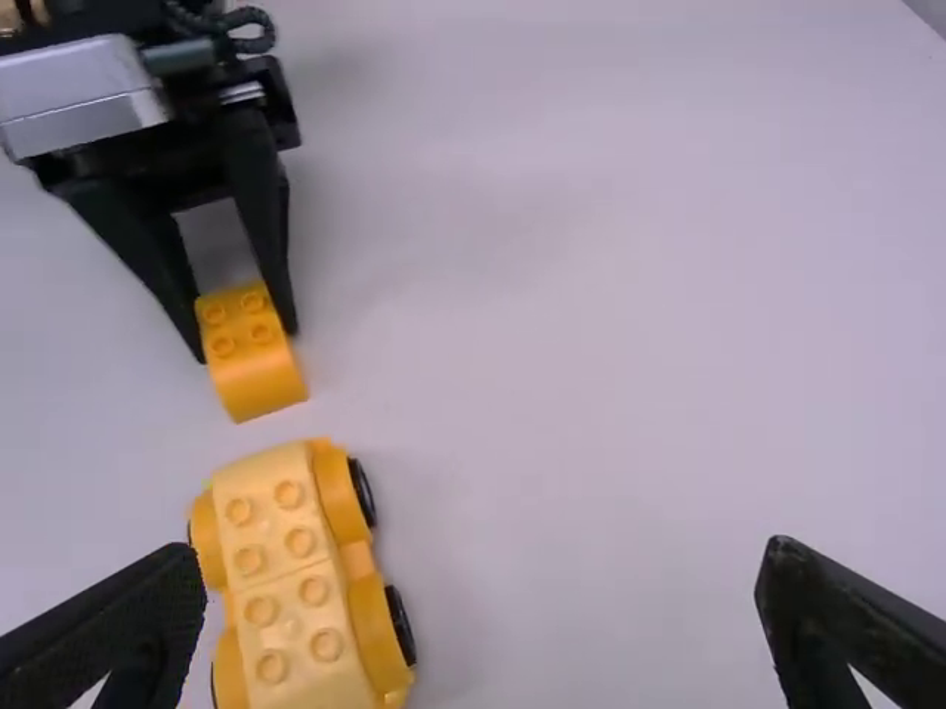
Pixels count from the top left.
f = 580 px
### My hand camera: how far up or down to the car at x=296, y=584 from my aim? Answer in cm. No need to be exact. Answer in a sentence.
In the wrist view, the vertical jog that puts the tool tip in line with the car at x=296, y=584 is 6 cm down.

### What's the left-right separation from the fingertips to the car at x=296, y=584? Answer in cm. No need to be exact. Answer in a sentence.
Lining my fingers up with the car at x=296, y=584 takes a sideways move of 6 cm left.

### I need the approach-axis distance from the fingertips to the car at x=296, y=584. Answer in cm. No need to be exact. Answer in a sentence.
In the gripper's forward direction, the gap from the tips to the car at x=296, y=584 measures 6 cm.

